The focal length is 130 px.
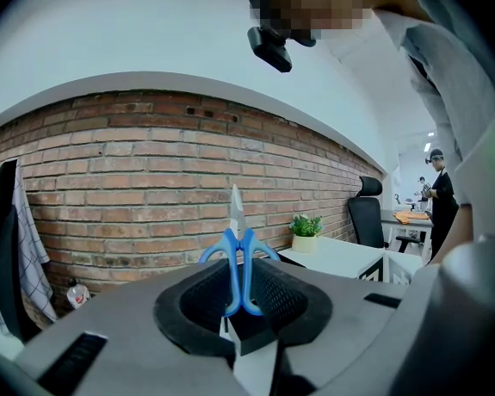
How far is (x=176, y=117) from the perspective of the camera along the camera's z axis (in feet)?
1.441

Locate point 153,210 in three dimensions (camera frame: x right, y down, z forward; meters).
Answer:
(-0.344, 0.047, 0.411)

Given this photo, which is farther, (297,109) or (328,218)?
(328,218)

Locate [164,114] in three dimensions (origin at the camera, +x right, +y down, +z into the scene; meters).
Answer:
(-0.334, -0.344, 0.416)

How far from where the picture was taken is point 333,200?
935mm

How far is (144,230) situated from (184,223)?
0.154m

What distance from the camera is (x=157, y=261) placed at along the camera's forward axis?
411 millimetres

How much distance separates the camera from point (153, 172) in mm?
410

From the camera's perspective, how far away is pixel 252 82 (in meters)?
0.426

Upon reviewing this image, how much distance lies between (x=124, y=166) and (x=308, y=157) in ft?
3.168

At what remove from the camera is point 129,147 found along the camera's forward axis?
364mm

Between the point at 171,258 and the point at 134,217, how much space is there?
21.0 cm

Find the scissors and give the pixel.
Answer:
(240, 254)

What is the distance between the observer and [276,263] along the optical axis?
0.313ft

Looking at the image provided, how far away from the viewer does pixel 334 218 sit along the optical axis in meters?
0.946

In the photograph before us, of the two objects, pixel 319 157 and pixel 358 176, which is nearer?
pixel 319 157

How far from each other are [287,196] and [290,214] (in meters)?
0.100
